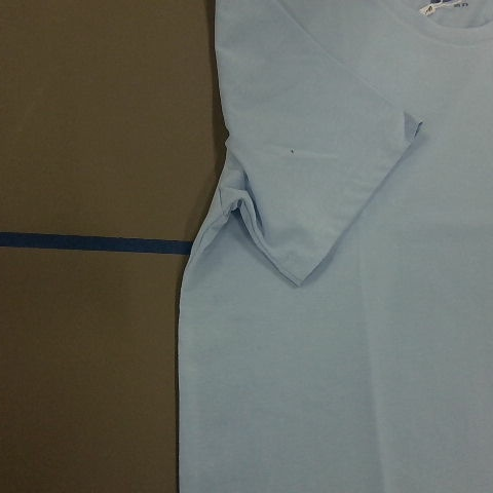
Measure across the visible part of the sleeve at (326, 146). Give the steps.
Actual span ~ 14.5 cm
Endpoints: (229, 136), (401, 154)
Apparent span = sqrt((401 - 229)**2 + (154 - 136)**2) = 173 px
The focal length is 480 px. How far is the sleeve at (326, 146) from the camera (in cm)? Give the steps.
Distance from the camera = focal length * actual span / apparent span = 480 * 14.5 / 173 = 40.2 cm
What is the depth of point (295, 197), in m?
0.37
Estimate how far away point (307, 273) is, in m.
0.35
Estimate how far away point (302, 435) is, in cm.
32.5
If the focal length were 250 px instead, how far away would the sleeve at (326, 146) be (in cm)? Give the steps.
Distance from the camera = focal length * actual span / apparent span = 250 * 14.5 / 173 = 21.0 cm
